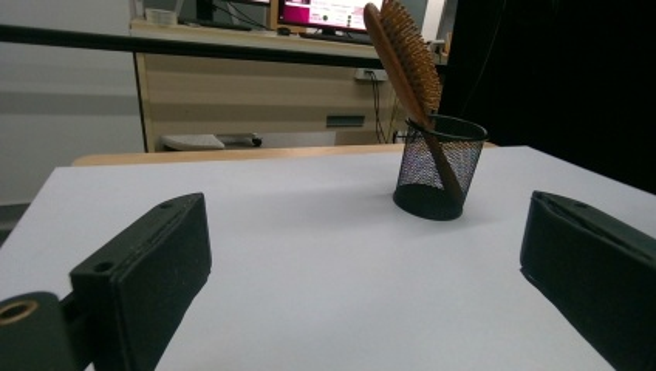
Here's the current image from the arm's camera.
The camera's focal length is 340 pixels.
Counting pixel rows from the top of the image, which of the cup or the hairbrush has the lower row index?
The hairbrush
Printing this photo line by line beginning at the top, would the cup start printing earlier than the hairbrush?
No
